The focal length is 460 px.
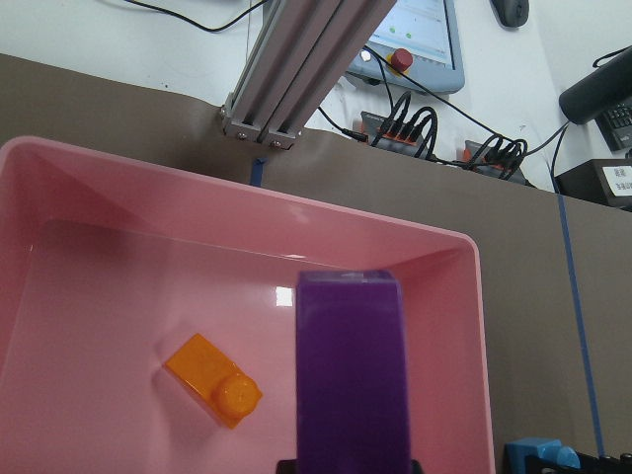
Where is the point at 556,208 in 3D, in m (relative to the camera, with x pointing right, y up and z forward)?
(0.303, 0.039, 0.579)

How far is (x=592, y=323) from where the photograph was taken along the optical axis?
54.3 centimetres

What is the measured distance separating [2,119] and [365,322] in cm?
34.7

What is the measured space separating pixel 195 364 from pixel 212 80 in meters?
0.368

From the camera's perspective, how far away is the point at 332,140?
0.462 metres

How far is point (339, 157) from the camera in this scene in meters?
0.462

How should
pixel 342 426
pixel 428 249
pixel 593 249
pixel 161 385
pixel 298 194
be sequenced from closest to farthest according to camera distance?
pixel 342 426 < pixel 161 385 < pixel 428 249 < pixel 298 194 < pixel 593 249

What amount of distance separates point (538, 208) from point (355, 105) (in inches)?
10.78

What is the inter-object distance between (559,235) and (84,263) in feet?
1.716

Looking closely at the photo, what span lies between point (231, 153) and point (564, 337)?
1.363ft

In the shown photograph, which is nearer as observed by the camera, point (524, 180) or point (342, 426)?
point (342, 426)

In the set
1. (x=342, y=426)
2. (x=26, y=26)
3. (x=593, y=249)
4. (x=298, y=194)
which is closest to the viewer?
(x=342, y=426)

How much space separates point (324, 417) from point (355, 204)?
336 mm

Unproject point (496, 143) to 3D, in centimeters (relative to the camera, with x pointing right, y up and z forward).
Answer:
(25.3, 13.5, 64.6)

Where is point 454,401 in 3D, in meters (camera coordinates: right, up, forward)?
(0.104, -0.122, 0.346)

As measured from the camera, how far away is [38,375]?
0.302 metres

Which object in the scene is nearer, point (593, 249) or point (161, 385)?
point (161, 385)

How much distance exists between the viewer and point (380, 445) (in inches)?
5.02

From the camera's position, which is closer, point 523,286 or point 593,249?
point 523,286

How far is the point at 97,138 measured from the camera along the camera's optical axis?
1.209ft

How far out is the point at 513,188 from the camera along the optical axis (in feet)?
1.831

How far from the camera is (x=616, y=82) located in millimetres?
760

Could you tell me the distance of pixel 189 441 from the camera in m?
0.328
